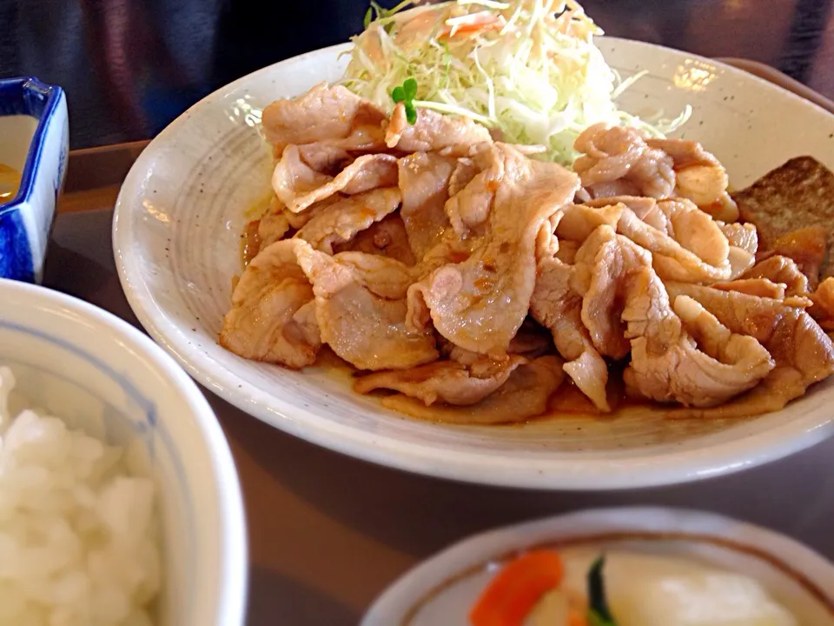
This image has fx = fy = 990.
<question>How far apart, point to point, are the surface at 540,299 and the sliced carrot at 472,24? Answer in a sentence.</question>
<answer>It's about 5.7 inches.</answer>
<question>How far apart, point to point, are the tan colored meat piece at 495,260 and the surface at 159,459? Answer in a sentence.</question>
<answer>It's about 6.1 inches.</answer>
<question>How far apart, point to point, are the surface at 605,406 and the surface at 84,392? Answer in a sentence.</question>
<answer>It's about 6.6 inches.</answer>
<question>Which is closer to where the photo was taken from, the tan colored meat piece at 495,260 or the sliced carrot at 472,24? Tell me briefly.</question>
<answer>The tan colored meat piece, it seems.</answer>
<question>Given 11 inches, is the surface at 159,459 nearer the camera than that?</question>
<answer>Yes</answer>
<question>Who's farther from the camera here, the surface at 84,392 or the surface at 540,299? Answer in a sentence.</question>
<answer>It would be the surface at 540,299.</answer>
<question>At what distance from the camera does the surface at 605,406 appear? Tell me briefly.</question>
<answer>About 12.6 inches from the camera.</answer>
